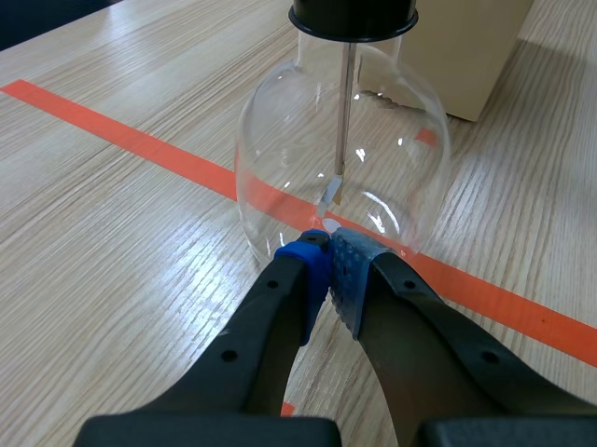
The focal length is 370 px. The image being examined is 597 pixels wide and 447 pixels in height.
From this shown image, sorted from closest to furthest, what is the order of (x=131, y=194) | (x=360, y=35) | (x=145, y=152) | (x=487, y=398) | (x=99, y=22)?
(x=487, y=398) < (x=360, y=35) < (x=131, y=194) < (x=145, y=152) < (x=99, y=22)

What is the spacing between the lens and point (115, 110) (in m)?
0.280

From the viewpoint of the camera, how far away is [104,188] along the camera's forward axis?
0.227 meters

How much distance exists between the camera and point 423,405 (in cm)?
9.0

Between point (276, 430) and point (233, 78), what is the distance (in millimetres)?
310

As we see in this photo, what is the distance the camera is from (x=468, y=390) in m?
0.071

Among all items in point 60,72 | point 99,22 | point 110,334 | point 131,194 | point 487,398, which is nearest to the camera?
point 487,398

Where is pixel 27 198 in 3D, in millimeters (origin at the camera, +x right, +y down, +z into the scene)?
(-167, -20, 221)

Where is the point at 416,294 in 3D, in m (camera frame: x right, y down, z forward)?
(0.031, 0.017, 0.099)

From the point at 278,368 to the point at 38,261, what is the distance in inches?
6.51

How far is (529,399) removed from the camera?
6.4 cm

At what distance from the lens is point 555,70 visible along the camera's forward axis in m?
0.326

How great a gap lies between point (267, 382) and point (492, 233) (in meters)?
0.174

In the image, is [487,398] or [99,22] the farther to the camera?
[99,22]

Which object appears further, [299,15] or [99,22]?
[99,22]

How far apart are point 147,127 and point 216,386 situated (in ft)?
0.799

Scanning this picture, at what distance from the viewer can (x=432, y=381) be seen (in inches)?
3.35

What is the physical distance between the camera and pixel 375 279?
11.2 cm

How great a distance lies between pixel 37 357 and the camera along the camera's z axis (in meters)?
0.160

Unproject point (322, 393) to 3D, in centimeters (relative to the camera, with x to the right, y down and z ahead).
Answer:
(0.9, 6.8, 15.2)

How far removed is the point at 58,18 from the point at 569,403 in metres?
0.517

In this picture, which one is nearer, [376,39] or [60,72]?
[376,39]

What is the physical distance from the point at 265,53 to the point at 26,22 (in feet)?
0.840
